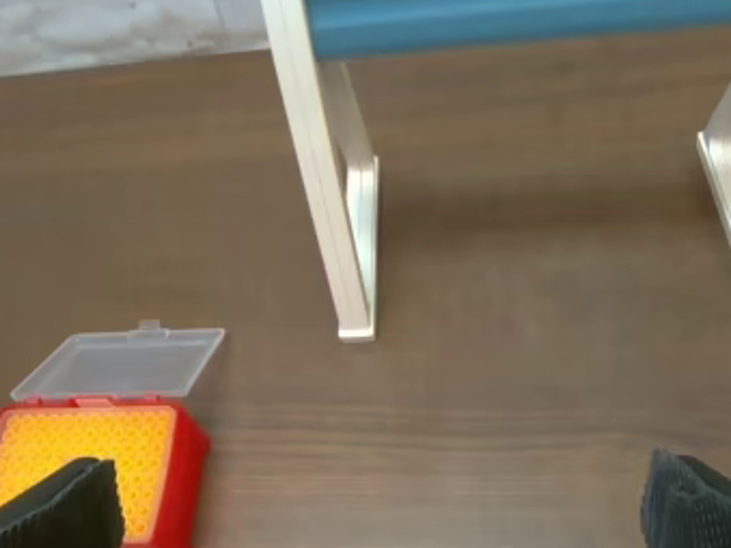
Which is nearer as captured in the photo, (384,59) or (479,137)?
(479,137)

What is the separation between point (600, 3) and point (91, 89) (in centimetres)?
55.0

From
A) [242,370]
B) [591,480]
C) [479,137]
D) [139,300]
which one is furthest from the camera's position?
[479,137]

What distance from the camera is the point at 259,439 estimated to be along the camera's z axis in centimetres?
48.2

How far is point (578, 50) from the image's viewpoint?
63.6 cm

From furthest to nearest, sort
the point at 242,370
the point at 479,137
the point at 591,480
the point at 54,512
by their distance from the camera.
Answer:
the point at 479,137, the point at 242,370, the point at 591,480, the point at 54,512

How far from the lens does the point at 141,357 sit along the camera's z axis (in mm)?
522

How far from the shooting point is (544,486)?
1.427 feet

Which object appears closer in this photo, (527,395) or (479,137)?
(527,395)

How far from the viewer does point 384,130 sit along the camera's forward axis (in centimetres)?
61.9

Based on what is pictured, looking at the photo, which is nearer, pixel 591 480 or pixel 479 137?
pixel 591 480

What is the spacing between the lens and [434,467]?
45.3 centimetres

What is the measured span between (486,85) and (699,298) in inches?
10.55

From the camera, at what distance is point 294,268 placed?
554mm

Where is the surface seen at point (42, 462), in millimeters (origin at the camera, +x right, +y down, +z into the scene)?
(-193, 113, 430)

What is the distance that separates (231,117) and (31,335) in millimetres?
258

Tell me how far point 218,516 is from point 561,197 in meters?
0.340

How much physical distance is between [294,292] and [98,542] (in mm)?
450

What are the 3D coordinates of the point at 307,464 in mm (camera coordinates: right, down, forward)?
(-38, 124, 467)

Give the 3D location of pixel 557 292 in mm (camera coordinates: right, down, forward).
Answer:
(138, 13, 506)

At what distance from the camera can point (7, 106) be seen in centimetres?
72.2

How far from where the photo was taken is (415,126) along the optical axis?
616mm

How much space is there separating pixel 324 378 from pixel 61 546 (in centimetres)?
41.9
